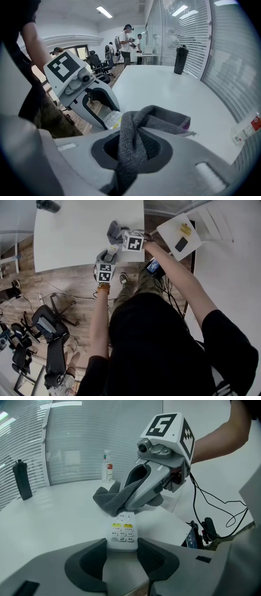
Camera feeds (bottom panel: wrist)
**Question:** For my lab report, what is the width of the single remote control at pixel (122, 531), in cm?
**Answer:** 4.3 cm

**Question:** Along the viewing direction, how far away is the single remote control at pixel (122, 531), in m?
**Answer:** 0.105 m

